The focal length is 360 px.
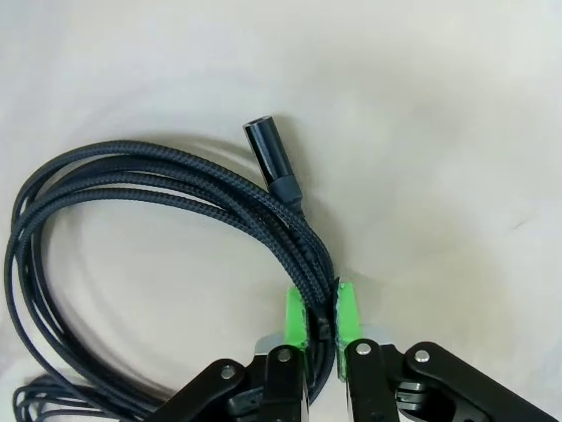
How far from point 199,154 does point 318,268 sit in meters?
0.067

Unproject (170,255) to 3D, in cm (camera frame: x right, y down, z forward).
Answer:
(-5.0, 2.0, 16.0)

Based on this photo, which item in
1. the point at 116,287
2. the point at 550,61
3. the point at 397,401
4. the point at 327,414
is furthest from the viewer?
the point at 327,414

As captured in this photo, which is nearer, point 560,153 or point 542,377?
point 560,153

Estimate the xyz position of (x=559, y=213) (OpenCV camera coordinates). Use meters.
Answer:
(0.137, -0.001, 0.143)

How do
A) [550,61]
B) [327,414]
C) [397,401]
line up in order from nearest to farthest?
[397,401]
[550,61]
[327,414]

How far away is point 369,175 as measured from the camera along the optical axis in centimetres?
14.3

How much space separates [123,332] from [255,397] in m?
0.115

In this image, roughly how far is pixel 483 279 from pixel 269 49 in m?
0.141

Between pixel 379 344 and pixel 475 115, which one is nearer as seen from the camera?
pixel 379 344

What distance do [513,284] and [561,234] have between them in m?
0.037

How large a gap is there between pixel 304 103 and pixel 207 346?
12.8 centimetres

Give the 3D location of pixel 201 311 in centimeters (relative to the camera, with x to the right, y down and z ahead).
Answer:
(-3.9, 4.9, 17.0)

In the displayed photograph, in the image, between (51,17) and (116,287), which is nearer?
(51,17)

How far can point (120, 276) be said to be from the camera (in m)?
0.166

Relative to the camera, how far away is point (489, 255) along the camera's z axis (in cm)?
15.2

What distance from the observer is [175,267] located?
16.2 centimetres

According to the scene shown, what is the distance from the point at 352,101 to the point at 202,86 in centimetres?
5.8

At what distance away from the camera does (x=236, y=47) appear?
128mm

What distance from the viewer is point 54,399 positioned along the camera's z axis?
0.645 ft

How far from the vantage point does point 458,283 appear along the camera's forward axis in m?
0.158

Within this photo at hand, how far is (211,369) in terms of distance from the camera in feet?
0.332

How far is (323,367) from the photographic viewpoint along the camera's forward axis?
0.157 m
